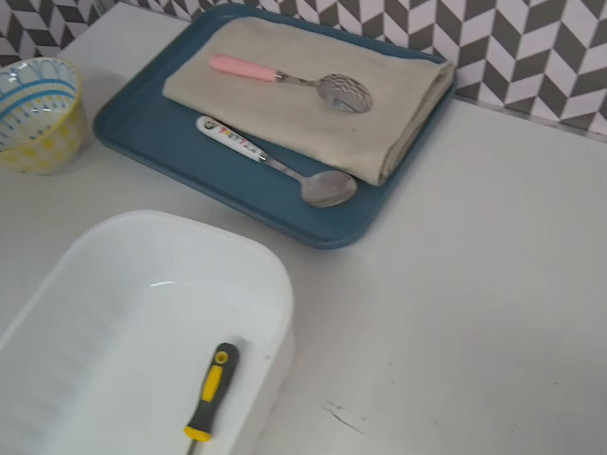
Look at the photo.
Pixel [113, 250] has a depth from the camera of 300 mm.
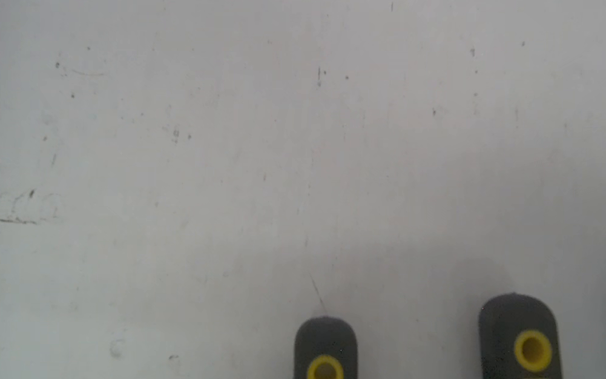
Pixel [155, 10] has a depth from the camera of 130 mm.
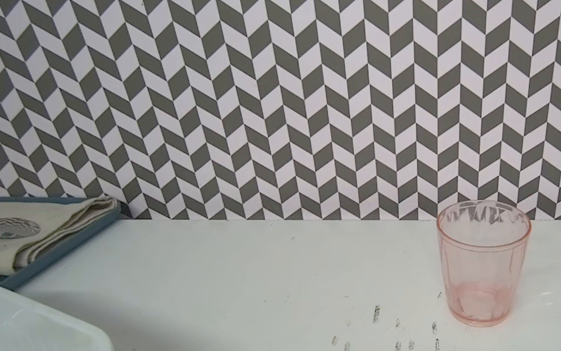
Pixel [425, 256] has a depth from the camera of 379 mm.
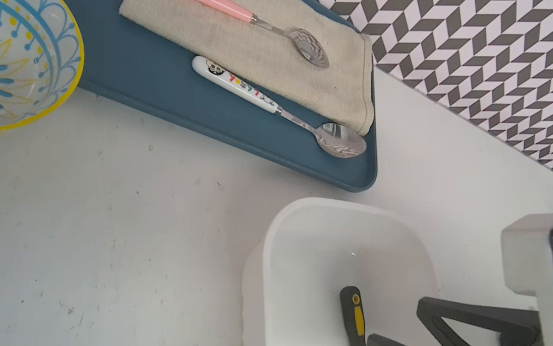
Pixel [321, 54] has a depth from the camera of 427 mm.
